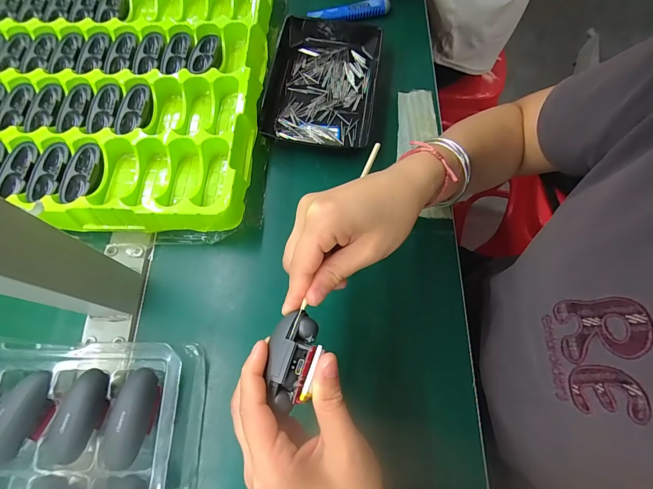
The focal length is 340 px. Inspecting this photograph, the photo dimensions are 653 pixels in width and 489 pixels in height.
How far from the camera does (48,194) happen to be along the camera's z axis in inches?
12.01

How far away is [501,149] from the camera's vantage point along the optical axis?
318 millimetres

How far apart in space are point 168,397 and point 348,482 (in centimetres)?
14.9

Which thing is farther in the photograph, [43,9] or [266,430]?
[43,9]

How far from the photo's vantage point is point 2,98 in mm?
346

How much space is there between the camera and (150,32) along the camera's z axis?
0.371 m

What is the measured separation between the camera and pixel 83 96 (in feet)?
1.131

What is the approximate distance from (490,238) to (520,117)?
0.555 m

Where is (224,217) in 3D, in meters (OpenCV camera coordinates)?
(-0.089, -0.024, 0.292)

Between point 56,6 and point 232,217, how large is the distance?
365 millimetres

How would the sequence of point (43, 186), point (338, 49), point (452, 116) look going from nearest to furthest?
point (43, 186), point (338, 49), point (452, 116)

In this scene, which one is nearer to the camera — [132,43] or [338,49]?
[132,43]

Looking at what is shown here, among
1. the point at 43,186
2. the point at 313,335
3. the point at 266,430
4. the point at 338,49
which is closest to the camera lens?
the point at 266,430

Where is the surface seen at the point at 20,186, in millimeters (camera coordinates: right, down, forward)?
(-284, -54, 307)

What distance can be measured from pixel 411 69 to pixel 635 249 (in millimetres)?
381

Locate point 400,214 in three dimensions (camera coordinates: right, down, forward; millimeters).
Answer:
(47, -19, 216)

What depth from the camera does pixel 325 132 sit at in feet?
1.239

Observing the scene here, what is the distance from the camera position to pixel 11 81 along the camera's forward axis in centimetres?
34.7

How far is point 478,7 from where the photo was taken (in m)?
0.523

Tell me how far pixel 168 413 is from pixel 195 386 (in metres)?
0.038

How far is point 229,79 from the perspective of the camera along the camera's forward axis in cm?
33.8

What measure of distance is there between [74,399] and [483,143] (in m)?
0.389

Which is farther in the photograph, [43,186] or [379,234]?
[43,186]
